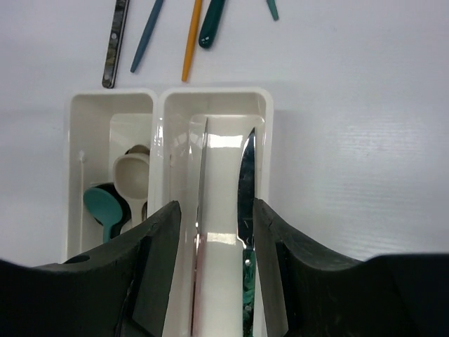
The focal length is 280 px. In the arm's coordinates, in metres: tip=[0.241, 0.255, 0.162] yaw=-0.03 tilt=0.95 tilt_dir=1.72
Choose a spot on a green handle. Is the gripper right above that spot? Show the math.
Green handle: at (245, 184)
Going straight down, the gripper lands at: (253, 195)
Error right in the image ≈ -0.006 m
Error up in the image ≈ 0.012 m
Image right, in the arm's axes = (cos(yaw), sin(yaw)) = (cos(-0.03), sin(-0.03)) = (1.000, -0.030)
Image up, in the arm's axes = (-sin(yaw), cos(yaw)) = (0.030, 1.000)
Move = error right × image right + error up × image up = -0.006 × (1.000, -0.030) + 0.012 × (0.030, 1.000) = (-0.006, 0.012) m
Goal = tip + move = (0.241, 0.255) + (-0.006, 0.012) = (0.235, 0.267) m
Length of the move = √((-0.006)² + 0.012²) = 0.013 m
Lined up (within 0.02 m)? 0.013 < 0.02, so yes
